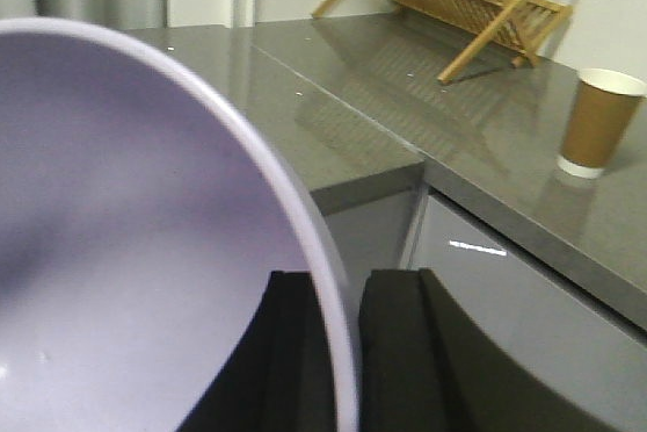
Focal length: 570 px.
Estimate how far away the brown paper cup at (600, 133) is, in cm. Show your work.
Physical size: about 15.2 cm
Endpoints: (590, 177), (615, 70)
Size in the image = sqrt((615 - 590)^2 + (177 - 70)^2) = 110 px
Distance from the camera = focal length * physical size / size in the image = 570 * 15.2 / 110 = 78.8 cm
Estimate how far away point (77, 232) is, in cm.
15.9
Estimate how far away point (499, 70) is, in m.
1.153
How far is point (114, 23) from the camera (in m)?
1.101
